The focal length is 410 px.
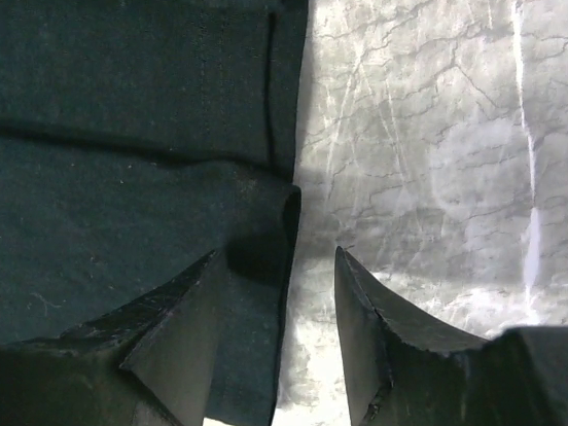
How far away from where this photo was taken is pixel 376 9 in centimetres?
11.0

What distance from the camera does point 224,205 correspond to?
0.471ft

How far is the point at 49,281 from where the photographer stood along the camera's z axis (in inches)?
7.24

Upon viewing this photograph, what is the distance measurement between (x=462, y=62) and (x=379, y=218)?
0.056m

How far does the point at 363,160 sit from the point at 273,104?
3.4cm

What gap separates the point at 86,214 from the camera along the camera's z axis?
0.160 metres

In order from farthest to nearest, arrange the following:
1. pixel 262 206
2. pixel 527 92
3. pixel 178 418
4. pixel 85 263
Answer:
pixel 85 263
pixel 262 206
pixel 527 92
pixel 178 418

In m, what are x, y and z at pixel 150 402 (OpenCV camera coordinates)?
(-0.024, 0.035, 0.075)

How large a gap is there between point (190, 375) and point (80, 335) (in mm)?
36

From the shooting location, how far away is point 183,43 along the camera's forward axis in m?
0.122

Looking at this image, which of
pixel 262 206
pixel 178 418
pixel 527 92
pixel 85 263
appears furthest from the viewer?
pixel 85 263

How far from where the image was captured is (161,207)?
15.0 cm

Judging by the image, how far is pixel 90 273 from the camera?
176 mm

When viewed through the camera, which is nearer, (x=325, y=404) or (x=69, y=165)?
(x=69, y=165)

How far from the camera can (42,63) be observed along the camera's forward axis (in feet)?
0.442

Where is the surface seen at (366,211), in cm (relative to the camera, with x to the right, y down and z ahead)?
(2.9, -0.1, 14.0)

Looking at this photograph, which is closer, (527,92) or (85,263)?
(527,92)

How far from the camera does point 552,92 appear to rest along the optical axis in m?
0.111

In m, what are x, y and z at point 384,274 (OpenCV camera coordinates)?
(0.038, 0.023, 0.151)

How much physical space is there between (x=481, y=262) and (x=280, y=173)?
0.078m

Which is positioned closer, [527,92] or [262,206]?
[527,92]

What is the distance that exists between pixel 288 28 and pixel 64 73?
77 mm

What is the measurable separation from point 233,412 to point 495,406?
0.591 feet
